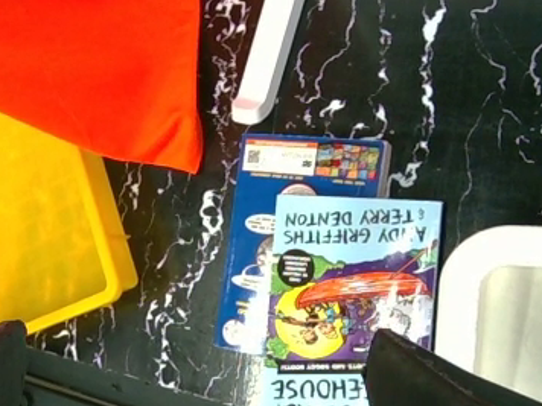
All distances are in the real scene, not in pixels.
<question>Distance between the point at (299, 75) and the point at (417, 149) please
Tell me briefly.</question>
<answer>Roughly 0.128 m.</answer>
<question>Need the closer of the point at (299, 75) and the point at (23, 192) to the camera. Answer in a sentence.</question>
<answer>It looks like the point at (299, 75) is nearer.</answer>
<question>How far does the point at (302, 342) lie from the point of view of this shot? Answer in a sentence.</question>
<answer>The depth is 0.490 m.</answer>
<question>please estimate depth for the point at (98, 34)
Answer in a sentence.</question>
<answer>The depth is 0.482 m.</answer>
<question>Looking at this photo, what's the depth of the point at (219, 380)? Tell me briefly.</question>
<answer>Roughly 0.562 m.</answer>
